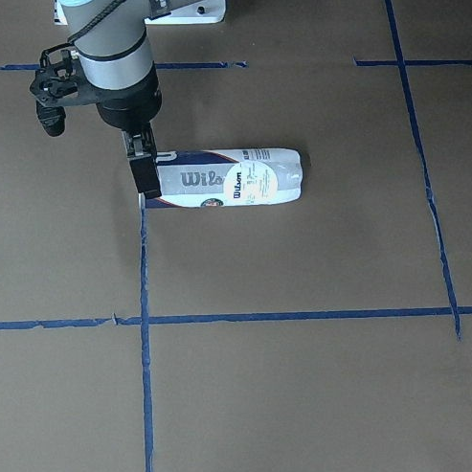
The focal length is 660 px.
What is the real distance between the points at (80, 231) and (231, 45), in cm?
38.0
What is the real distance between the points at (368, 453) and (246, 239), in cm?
30.4
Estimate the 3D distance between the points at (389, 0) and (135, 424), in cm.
77.1
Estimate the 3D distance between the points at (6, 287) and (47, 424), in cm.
18.2
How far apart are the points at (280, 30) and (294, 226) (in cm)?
33.8
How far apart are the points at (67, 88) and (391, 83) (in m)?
0.535
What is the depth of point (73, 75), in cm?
71.2
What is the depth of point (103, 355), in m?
0.811
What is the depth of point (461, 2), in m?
1.072
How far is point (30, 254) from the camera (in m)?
0.861
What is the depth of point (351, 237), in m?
0.890
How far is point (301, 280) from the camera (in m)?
0.869
